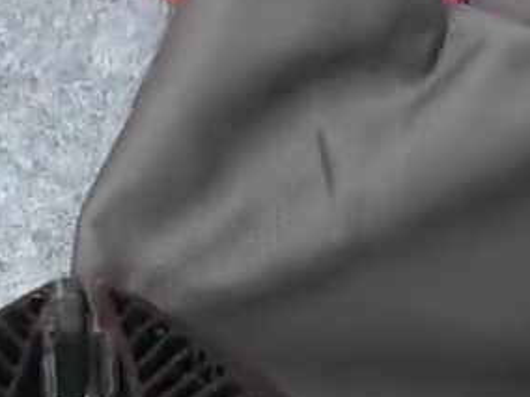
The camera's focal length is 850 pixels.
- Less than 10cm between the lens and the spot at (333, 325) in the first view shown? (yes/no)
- No
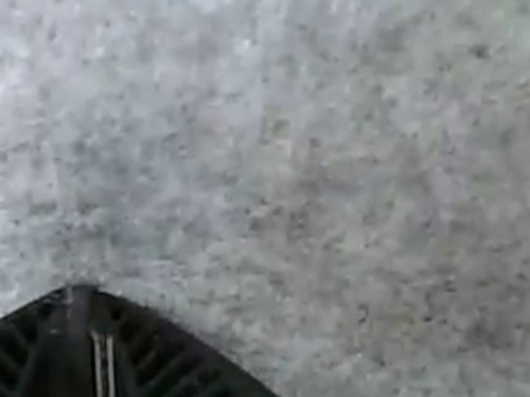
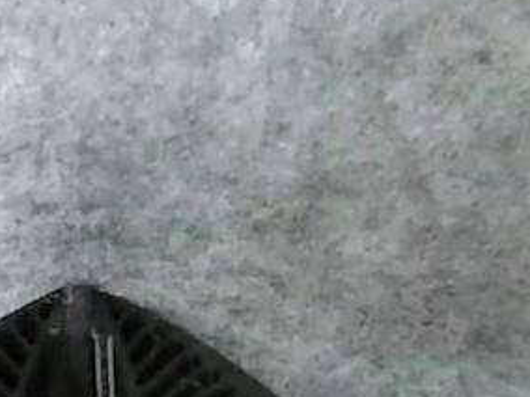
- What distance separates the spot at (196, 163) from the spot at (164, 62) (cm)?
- Roughly 1.4cm
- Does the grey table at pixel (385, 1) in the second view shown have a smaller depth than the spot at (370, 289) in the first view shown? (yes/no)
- Yes
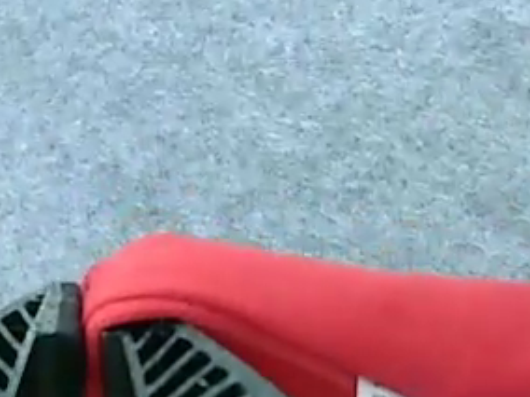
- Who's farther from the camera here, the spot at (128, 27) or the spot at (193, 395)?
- The spot at (128, 27)
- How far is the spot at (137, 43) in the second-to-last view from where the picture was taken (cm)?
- Roughly 10.6cm
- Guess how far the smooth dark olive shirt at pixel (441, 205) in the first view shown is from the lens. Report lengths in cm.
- Roughly 16.4cm
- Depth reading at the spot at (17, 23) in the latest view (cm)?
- Roughly 38.6cm
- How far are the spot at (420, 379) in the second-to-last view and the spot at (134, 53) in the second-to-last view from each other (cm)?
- Roughly 6.1cm
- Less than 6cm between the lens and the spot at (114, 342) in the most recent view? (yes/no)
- No
